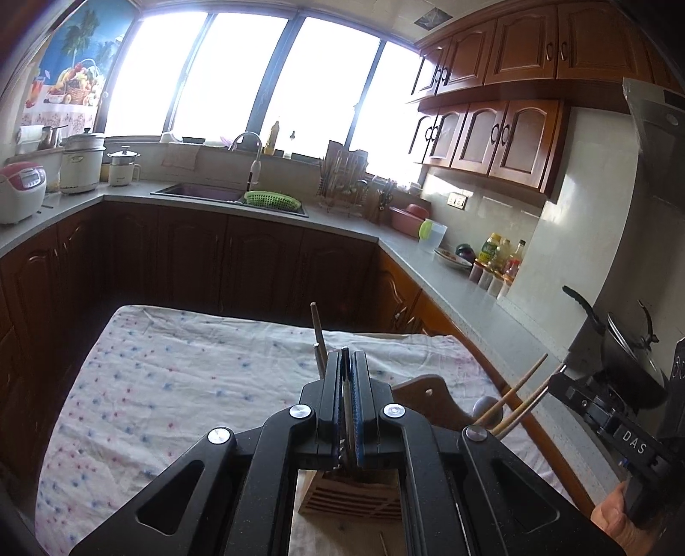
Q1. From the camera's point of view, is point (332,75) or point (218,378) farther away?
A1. My answer is point (332,75).

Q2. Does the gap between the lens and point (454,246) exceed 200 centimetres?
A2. no

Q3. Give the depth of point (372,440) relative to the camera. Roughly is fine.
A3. Estimated at 7 centimetres.

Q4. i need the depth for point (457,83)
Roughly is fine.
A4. Looks like 93 centimetres.

